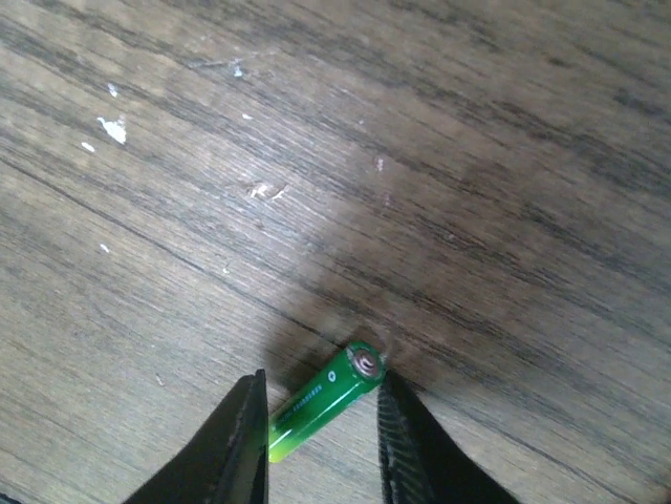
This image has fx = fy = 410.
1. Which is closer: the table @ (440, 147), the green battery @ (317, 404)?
The table.
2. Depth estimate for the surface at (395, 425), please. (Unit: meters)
0.08 meters.
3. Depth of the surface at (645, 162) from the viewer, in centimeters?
6 centimeters.
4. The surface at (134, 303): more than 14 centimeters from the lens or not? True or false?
False.
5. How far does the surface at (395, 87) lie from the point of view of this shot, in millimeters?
65 millimeters.
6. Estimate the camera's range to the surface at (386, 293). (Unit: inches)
3 inches.
